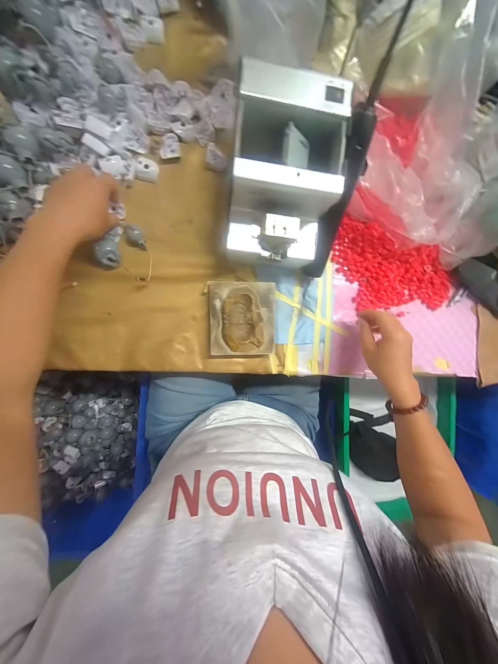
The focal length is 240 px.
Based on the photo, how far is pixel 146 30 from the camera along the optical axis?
36.6 cm

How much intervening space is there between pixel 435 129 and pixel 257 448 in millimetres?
562

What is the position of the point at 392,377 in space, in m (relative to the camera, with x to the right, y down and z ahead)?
(0.200, 0.064, 0.332)

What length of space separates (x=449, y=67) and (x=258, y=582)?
625 mm

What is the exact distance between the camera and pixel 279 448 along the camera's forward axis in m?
0.311

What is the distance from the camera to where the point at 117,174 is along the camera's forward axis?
35.6cm

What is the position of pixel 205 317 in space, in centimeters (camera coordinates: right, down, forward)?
(-7.2, -2.3, 39.4)

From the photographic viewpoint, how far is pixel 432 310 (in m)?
0.449

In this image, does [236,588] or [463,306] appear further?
[463,306]

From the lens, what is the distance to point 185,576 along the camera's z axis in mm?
151

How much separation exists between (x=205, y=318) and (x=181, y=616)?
0.319 m

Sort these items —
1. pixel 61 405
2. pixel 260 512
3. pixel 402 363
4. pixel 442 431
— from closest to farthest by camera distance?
pixel 260 512
pixel 402 363
pixel 61 405
pixel 442 431

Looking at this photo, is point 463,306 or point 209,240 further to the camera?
point 463,306

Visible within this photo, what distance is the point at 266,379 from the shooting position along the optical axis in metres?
0.568

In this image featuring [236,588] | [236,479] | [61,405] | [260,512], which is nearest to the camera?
[236,588]

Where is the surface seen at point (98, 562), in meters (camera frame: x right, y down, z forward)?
(-0.099, 0.151, 0.156)

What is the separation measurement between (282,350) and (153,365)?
0.706ft

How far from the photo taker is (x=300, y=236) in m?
0.339

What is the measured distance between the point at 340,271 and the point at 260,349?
0.199 metres

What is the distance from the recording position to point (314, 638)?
13.8 cm

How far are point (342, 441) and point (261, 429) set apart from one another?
0.460 m

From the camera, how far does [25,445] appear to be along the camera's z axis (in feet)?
0.691

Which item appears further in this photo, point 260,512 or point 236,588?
point 260,512
